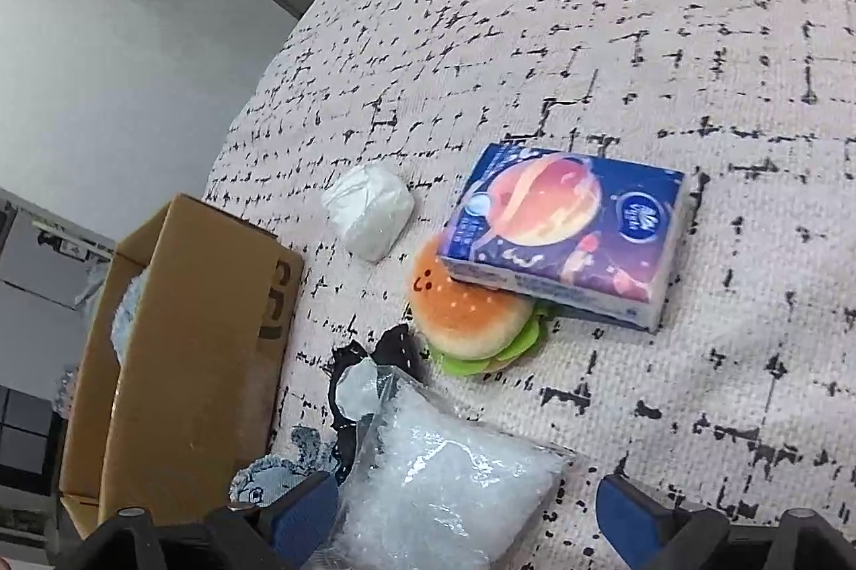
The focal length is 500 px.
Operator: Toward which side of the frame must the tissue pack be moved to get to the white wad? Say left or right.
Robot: left
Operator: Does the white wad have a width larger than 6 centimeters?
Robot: no
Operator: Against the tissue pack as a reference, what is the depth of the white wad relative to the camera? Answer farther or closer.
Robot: farther
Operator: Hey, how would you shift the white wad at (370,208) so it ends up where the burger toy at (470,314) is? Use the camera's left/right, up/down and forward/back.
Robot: right: 4.8 centimeters / down: 5.8 centimeters / back: 6.3 centimeters
